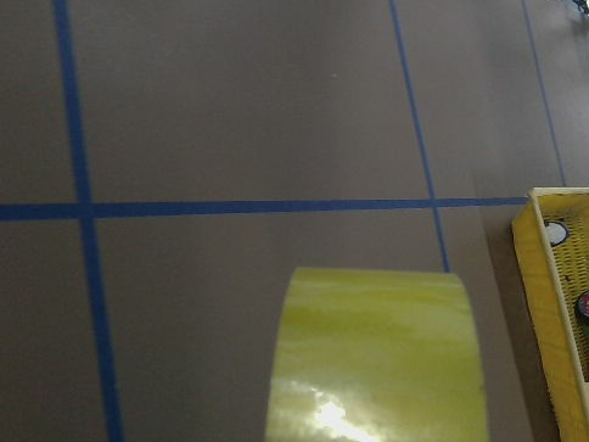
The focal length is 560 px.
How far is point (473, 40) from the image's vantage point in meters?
0.732

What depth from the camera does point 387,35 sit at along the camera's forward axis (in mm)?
609

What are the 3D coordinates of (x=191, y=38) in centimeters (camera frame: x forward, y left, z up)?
(44.5, 8.1, 14.4)

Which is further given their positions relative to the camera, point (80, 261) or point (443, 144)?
point (443, 144)

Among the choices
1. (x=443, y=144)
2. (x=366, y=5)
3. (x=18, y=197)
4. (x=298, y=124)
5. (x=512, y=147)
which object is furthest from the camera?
(x=512, y=147)

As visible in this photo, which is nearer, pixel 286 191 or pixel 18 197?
pixel 18 197

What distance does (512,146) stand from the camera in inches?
30.02

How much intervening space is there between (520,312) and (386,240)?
0.269 m

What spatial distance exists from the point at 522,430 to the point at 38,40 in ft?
2.144

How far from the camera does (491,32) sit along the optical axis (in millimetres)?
767

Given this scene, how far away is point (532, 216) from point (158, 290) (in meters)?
0.459

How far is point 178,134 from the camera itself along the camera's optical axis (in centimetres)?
42.6

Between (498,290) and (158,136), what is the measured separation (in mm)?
465

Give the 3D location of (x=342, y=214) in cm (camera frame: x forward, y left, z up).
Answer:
(52.6, -4.5, 0.6)

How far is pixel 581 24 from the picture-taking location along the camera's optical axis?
99.3 centimetres

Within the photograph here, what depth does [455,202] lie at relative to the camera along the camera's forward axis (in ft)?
2.135

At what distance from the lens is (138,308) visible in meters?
0.388

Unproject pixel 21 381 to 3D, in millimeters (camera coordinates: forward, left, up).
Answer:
(338, 158, -93)

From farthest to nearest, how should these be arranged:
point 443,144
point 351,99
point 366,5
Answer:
point 443,144
point 366,5
point 351,99

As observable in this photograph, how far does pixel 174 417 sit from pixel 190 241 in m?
0.121

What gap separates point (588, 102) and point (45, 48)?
903 mm

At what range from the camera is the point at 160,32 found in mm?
427
